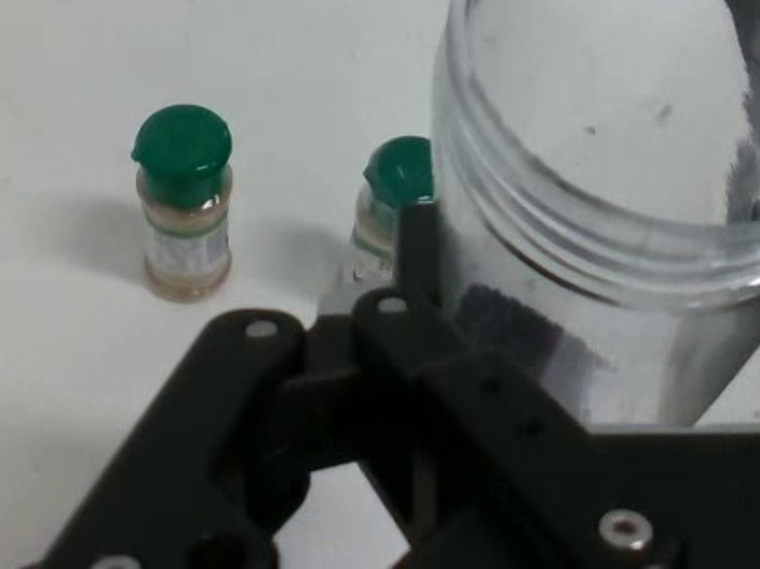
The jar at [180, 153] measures 33 millimetres across.
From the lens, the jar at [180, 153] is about 420 millimetres away.
